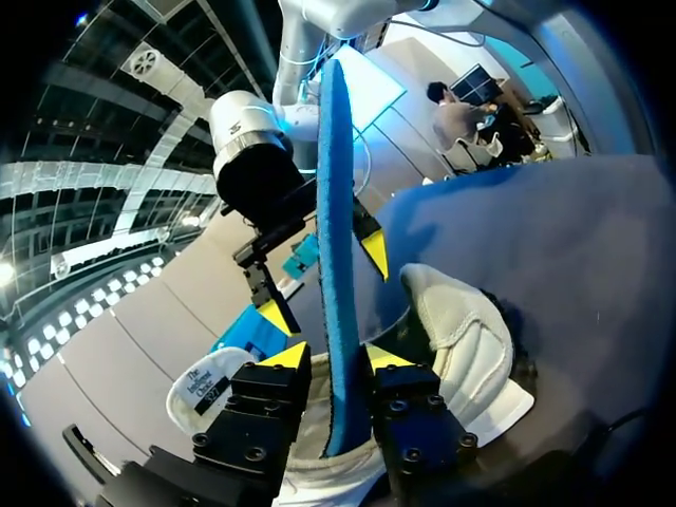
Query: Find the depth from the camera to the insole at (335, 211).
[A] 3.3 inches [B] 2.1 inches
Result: [A]
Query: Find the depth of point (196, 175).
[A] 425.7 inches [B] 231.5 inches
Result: [B]
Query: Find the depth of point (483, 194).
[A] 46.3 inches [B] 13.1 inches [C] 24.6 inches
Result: [B]
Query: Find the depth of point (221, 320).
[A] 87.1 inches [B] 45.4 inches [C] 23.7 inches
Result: [A]
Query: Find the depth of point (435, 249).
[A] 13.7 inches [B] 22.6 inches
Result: [A]
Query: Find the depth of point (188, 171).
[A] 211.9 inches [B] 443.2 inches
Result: [A]
